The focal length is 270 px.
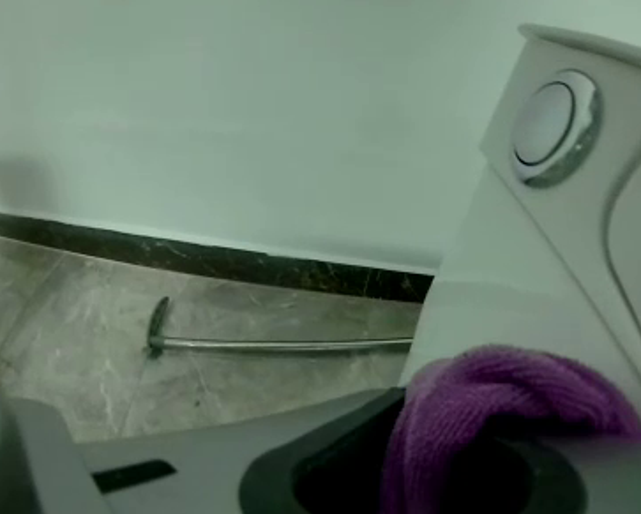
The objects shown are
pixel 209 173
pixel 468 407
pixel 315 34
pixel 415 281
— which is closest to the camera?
pixel 468 407

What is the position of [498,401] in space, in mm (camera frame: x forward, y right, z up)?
(72, 60, -53)

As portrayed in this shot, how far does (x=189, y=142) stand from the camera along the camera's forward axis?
0.429 meters

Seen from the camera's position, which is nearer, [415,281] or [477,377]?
[477,377]

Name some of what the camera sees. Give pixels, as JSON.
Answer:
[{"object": "purple knitted cloth", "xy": [504, 393]}]

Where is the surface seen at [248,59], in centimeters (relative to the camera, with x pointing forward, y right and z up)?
(33.6, -11.7, 26.7)

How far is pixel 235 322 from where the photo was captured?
0.546 metres

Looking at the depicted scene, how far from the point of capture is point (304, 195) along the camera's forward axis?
0.461m

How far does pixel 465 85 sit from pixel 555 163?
32.2 centimetres

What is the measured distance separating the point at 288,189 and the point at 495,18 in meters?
0.403

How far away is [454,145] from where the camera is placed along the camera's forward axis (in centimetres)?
35.4

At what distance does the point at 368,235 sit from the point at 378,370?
256 millimetres

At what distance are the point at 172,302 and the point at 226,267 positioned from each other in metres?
0.138

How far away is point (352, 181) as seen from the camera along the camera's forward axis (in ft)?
1.406

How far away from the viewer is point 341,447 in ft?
0.232

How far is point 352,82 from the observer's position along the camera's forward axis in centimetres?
33.2

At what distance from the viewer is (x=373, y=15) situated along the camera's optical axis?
0.270 metres
